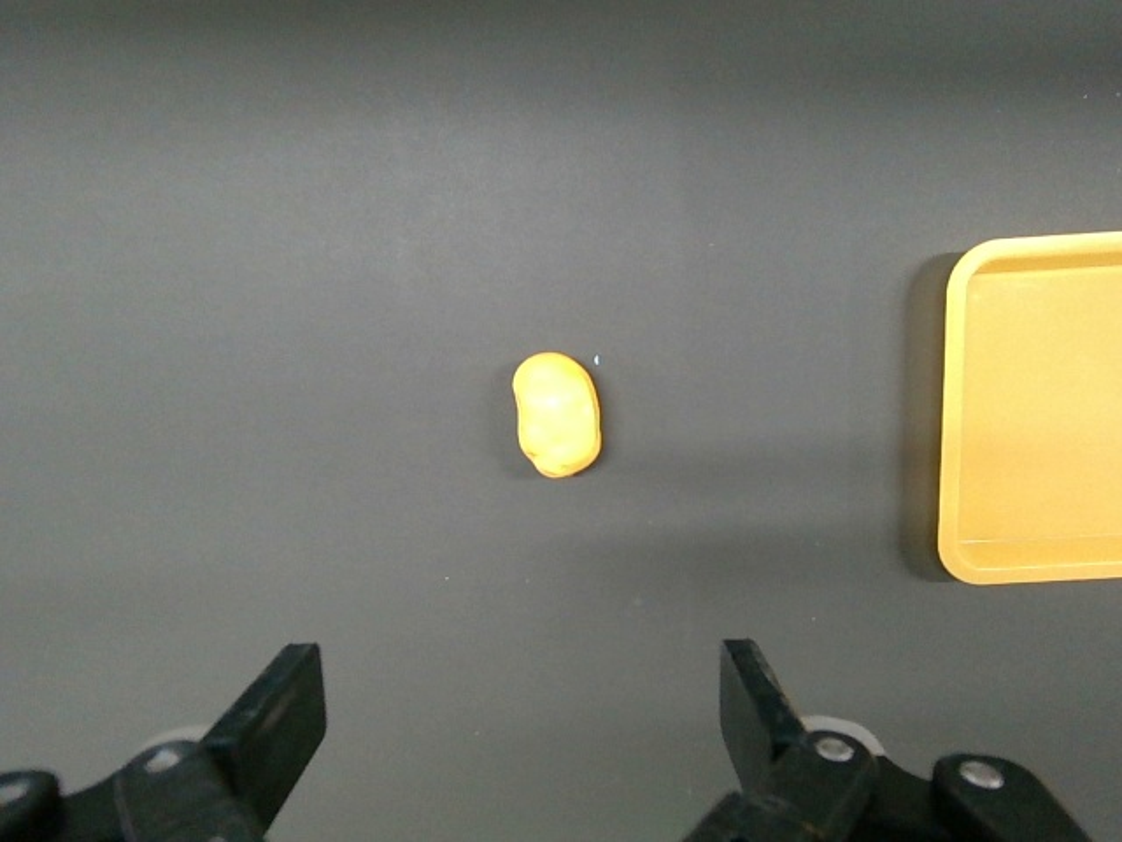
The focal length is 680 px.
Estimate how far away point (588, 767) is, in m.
0.598
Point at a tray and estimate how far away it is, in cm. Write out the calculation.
Position in the image: (1035, 406)
Edges: (1029, 237), (1029, 581)
Span in the image = 581 - 237 = 344 px
Real span: about 26.5 cm
Depth = focal length * real span / span in the image = 680 * 26.5 / 344 = 52.4 cm
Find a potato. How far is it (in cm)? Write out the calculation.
Position in the image: (556, 413)
Edges: (552, 351), (564, 478)
Span in the image = sqrt((564 - 552)^2 + (478 - 351)^2) = 128 px
Real span: about 9.6 cm
Depth = focal length * real span / span in the image = 680 * 9.6 / 128 = 51.0 cm
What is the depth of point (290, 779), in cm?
13.2
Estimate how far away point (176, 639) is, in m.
0.584
